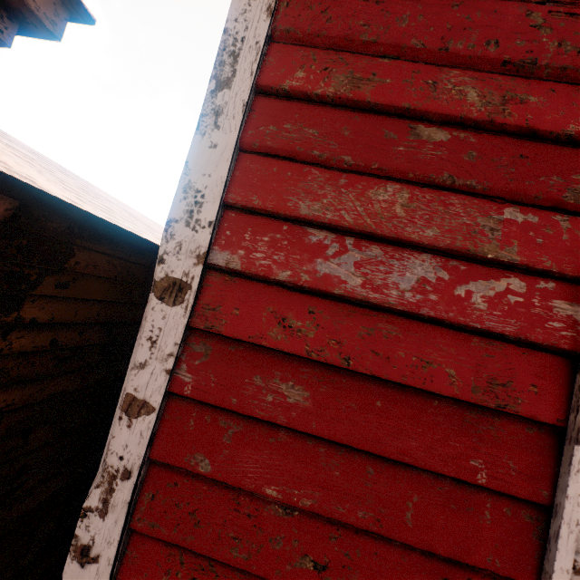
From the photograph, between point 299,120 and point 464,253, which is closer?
point 464,253

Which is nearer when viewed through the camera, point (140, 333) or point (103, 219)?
point (140, 333)

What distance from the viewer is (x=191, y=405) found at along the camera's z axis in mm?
933

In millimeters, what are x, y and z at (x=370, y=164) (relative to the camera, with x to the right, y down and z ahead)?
(259, -405, 937)

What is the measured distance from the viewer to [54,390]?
95.4 inches

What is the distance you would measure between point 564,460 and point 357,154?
1057mm

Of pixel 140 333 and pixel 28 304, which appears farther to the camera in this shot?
pixel 28 304

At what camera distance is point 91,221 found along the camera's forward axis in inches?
82.5

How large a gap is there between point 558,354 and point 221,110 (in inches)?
51.3

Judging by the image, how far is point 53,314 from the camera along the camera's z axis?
7.37 ft

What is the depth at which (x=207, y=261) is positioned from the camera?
956 millimetres

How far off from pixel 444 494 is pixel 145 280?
3272 mm

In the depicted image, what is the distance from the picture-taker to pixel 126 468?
0.90 metres

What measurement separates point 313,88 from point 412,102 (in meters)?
0.33

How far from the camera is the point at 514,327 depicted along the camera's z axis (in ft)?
2.78

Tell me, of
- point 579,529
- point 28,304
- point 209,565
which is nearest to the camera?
point 579,529

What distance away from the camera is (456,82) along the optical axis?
3.11 ft

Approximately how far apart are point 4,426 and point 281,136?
2.74 meters

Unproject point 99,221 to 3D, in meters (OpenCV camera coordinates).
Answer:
(-1.41, -0.51, 2.15)

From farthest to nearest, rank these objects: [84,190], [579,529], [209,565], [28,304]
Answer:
[84,190] → [28,304] → [209,565] → [579,529]

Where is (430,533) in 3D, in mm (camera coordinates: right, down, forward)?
(394, 685, 817)

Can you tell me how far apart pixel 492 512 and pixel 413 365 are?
1.48 ft

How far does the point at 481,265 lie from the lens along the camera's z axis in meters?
0.89
